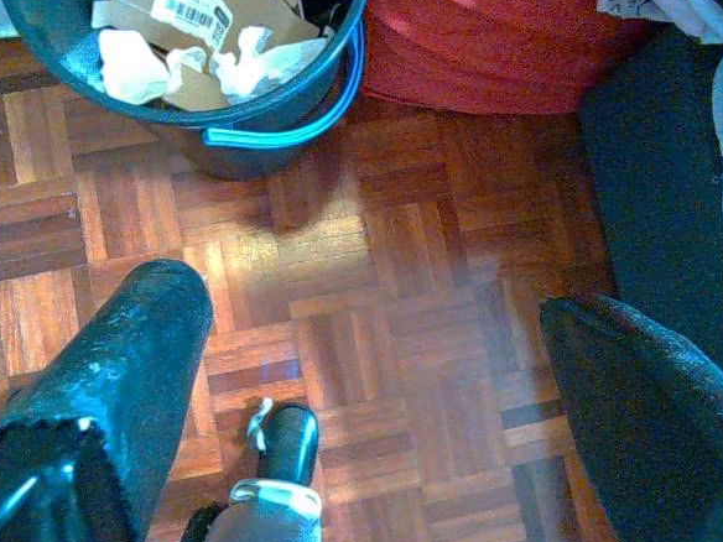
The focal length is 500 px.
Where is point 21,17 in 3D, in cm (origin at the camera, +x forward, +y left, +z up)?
(40.7, 28.4, 21.1)

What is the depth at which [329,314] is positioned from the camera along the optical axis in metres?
0.653

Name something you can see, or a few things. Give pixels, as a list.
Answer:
- bin (208, 103)

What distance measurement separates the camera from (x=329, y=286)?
654mm

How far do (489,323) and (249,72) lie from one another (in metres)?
0.430

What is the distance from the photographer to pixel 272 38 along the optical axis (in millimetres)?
488

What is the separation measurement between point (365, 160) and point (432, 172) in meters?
0.092

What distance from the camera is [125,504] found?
6.3 centimetres

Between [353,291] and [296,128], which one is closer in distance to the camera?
[296,128]

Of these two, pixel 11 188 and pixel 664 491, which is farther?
pixel 11 188

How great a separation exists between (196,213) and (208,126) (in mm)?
265

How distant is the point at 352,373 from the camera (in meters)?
0.650

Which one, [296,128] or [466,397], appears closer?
[296,128]

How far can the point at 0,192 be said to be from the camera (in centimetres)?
64.6

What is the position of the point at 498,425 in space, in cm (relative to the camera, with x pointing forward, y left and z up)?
(66.3, -18.2, -20.7)

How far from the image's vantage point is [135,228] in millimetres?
643

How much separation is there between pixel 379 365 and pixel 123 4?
0.501 m

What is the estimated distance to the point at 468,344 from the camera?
0.665 metres
